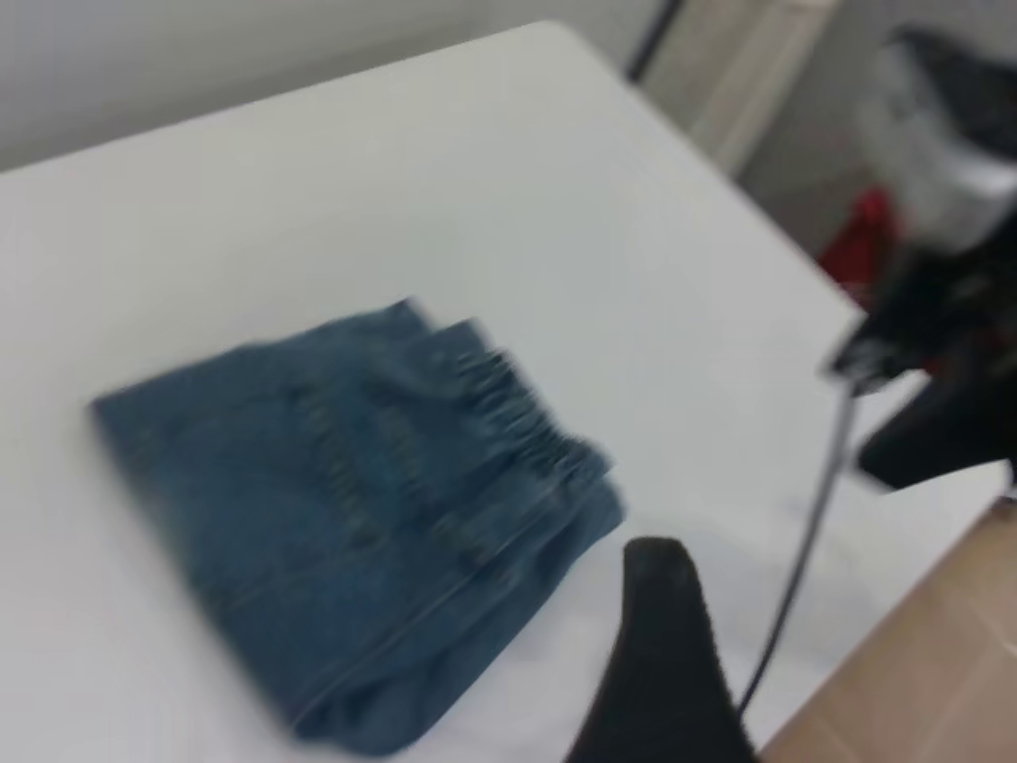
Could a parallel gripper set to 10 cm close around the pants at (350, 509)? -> No
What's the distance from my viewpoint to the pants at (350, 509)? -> It's about 597 mm away.
